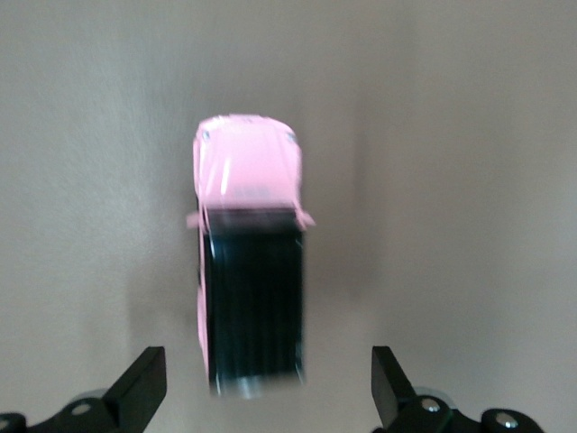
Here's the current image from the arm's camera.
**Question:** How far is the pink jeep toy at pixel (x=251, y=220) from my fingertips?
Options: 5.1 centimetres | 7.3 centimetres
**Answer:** 7.3 centimetres

